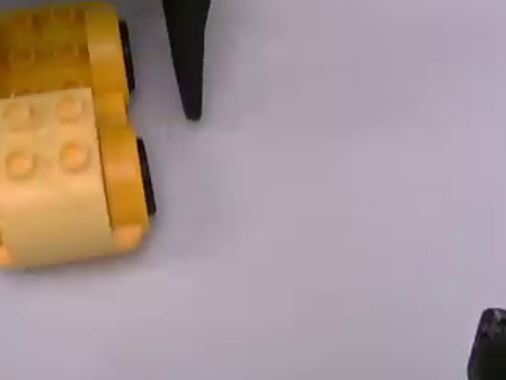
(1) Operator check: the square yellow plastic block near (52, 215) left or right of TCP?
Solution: left
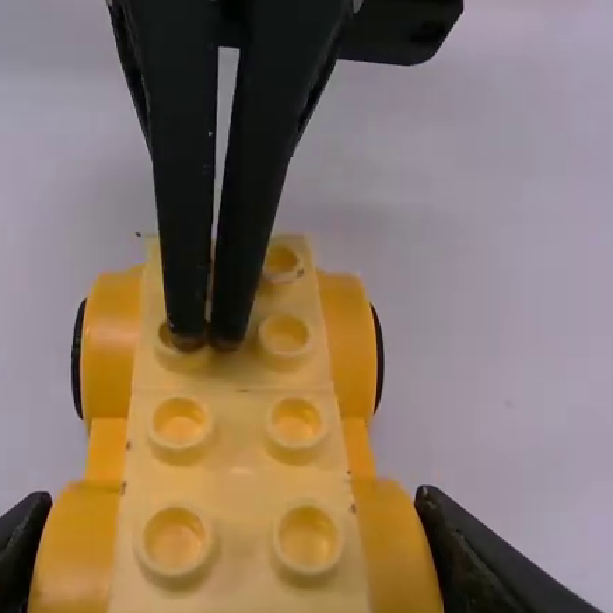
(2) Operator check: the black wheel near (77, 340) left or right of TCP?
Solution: left
